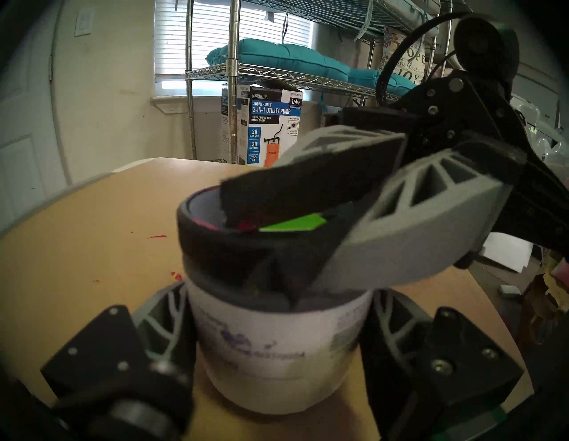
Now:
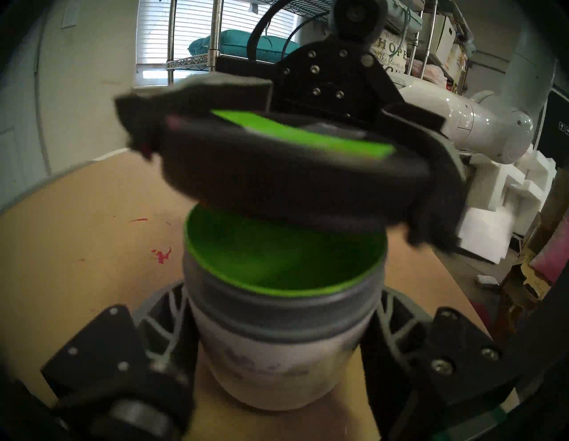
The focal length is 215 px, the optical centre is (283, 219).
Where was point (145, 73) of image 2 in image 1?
[164, 83]
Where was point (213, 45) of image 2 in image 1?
[231, 54]
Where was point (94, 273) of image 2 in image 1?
[110, 296]
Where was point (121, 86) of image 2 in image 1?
[140, 96]
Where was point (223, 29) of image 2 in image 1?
[240, 38]
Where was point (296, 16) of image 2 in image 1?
[312, 23]
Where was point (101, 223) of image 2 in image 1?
[119, 239]
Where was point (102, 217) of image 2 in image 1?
[120, 233]
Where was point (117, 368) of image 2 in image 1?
on the gripper
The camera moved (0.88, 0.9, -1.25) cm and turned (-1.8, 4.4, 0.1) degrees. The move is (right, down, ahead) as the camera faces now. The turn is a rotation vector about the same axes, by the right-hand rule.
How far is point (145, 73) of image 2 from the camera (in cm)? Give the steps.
Same point in image 1: (164, 83)
Lens distortion: too large to triangulate
Estimated depth ~ 81.6 cm
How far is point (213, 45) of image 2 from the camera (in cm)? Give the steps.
Same point in image 1: (231, 54)
Lens distortion: too large to triangulate
Estimated depth ~ 47.1 cm
